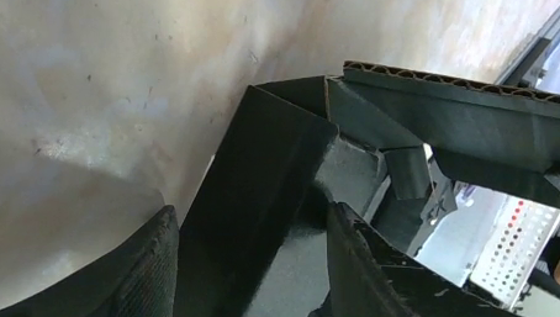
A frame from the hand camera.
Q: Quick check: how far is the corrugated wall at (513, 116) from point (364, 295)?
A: Point (364, 295) lies at a distance from the corrugated wall at (513, 116) of about 96 millimetres.
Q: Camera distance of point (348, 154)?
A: Point (348, 154) is at a depth of 163 millimetres.
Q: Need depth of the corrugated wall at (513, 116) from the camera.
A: Seen from the camera, the corrugated wall at (513, 116) lies at a depth of 168 millimetres.
